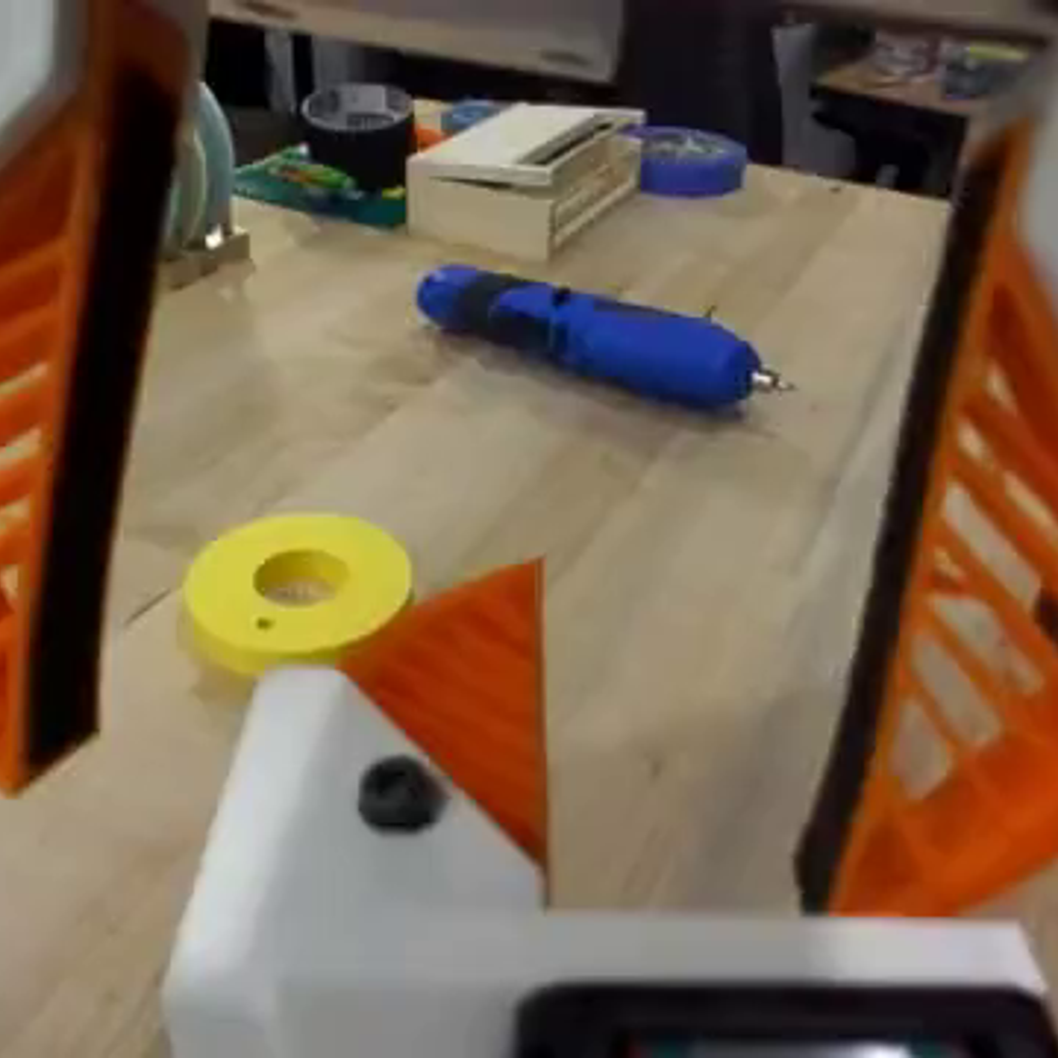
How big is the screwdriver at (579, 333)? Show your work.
Physical span ≈ 22.2 cm
Endpoints: (420, 293), (790, 386)
Span in the image = √((790 − 420)² + (386 − 293)²) = 382 px
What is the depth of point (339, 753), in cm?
11.2
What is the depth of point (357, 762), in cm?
11.2
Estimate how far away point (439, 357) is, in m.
0.622
